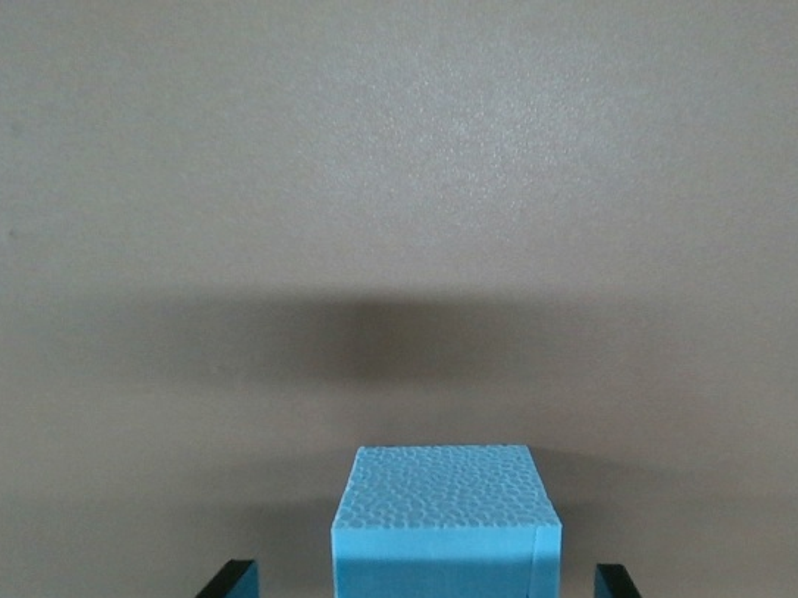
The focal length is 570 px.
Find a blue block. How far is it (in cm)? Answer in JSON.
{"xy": [446, 529], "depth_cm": 14.1}
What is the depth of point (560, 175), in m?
0.179
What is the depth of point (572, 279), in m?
0.188
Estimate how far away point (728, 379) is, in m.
0.200
